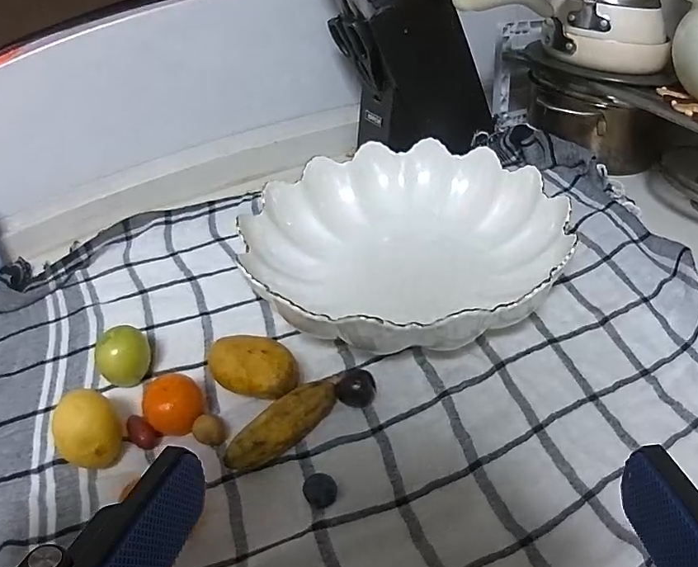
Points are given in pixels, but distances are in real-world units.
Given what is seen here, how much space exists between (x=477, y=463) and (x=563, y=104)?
1.514 feet

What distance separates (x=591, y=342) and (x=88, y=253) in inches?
20.86

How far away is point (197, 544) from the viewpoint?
11.02 inches

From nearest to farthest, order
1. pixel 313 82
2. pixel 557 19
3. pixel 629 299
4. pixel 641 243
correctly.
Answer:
pixel 629 299 → pixel 641 243 → pixel 557 19 → pixel 313 82

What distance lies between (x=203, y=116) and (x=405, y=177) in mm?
276

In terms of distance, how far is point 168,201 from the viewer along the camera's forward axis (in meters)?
0.63

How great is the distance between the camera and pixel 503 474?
29.5 centimetres

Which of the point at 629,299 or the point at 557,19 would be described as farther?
the point at 557,19

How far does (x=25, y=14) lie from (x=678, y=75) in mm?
794

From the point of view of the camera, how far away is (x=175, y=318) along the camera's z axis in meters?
0.46

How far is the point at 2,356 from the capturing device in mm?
436

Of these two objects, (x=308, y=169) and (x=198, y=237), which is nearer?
(x=308, y=169)

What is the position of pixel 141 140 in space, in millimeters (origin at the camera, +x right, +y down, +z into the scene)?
(-265, -179, 590)

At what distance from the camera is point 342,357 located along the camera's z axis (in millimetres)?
393

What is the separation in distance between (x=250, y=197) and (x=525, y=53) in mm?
404

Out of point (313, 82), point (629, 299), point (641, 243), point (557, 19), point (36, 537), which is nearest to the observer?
point (36, 537)

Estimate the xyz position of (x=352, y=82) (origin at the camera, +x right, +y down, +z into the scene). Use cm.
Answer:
(0.0, -27.1, 65.3)

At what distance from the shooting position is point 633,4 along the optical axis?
0.47 metres

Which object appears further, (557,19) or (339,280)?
(557,19)

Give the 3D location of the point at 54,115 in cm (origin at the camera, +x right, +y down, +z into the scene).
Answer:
(-36.5, -20.3, 52.3)

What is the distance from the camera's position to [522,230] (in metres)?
0.45

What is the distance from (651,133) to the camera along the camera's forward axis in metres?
0.55

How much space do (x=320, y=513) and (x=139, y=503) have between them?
0.23 meters
